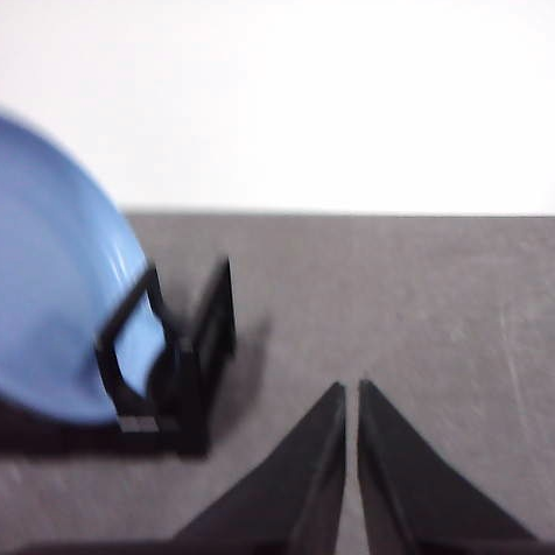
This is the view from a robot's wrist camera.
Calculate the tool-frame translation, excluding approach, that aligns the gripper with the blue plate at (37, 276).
20.0 centimetres to the left and 5.2 centimetres down
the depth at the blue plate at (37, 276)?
about 33.8 centimetres
